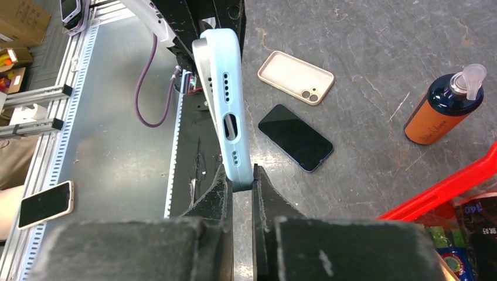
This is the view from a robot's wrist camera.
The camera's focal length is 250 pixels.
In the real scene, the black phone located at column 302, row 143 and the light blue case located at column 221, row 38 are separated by 40.1 centimetres, point to point.
